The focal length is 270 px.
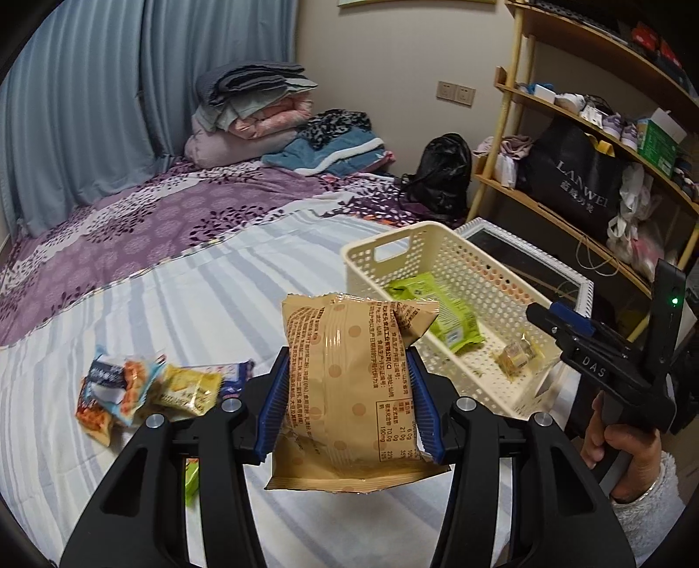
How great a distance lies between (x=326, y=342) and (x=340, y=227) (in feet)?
1.77

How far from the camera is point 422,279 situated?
39.5 cm

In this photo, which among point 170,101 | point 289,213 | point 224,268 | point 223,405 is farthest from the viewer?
point 170,101

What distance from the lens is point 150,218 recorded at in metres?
0.74

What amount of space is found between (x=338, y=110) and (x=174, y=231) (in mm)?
991

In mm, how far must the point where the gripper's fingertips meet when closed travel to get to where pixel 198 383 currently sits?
208

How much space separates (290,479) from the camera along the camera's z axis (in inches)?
3.57

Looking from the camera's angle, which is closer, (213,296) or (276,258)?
(213,296)

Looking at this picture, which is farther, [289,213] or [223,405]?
[289,213]

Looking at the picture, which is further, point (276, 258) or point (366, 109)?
point (366, 109)

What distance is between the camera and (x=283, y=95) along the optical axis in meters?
1.04

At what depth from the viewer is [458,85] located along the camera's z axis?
81.3cm

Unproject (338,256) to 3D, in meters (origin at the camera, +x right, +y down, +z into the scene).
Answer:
(-0.014, -0.055, 0.499)

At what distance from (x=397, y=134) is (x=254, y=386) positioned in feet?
4.41

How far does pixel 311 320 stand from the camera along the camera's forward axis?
0.369ft

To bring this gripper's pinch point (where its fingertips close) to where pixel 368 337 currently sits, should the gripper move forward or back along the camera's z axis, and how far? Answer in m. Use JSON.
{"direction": "back", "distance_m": 0.029}

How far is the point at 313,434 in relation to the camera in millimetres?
92

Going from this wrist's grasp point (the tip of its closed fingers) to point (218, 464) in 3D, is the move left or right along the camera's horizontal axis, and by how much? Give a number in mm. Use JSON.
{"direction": "left", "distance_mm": 31}

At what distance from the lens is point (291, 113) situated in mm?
1148

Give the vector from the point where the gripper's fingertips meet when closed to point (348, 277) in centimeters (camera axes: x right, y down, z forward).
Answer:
(0.3, -4.5, 18.7)

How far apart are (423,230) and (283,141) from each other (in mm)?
1145

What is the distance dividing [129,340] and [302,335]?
1.258 feet

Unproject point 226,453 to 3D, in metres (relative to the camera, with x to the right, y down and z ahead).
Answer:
(-0.031, 0.043, 0.054)

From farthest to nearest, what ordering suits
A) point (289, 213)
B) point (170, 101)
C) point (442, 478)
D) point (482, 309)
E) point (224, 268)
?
1. point (170, 101)
2. point (289, 213)
3. point (224, 268)
4. point (482, 309)
5. point (442, 478)

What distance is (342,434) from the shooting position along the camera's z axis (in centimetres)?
9.1

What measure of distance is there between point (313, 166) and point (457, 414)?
4.050 feet

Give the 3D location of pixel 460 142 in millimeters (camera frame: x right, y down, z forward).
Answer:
(417, -526, 821)
